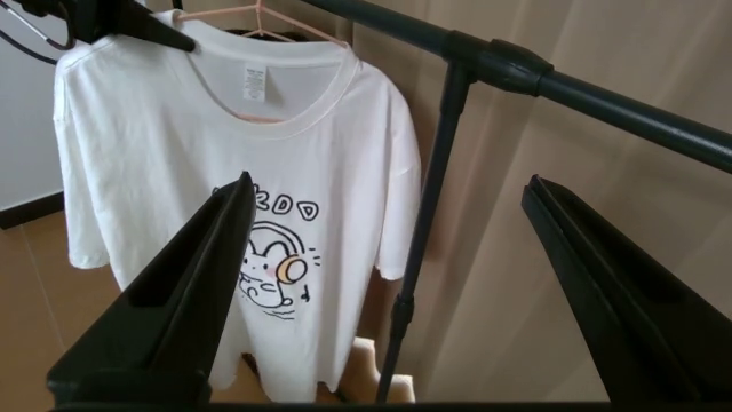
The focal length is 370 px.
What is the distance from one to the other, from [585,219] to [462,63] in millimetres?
216

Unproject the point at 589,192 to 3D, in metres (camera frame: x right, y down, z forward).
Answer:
(0.298, -0.020, 0.489)

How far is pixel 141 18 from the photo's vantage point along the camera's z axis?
1.338 ft

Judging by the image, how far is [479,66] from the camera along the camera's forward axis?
0.942 ft

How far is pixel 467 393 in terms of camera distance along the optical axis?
102.4 cm

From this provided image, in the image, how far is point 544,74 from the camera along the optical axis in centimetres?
25.8

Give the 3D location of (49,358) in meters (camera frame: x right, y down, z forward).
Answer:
(-1.100, 0.524, 1.257)

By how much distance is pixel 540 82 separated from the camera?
262 mm

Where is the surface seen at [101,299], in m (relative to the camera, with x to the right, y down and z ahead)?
(-1.053, 0.363, 1.441)

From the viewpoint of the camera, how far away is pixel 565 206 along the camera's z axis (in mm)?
127

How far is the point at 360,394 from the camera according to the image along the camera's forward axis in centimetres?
116.9

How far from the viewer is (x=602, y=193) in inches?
18.85

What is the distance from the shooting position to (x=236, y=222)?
5.22 inches
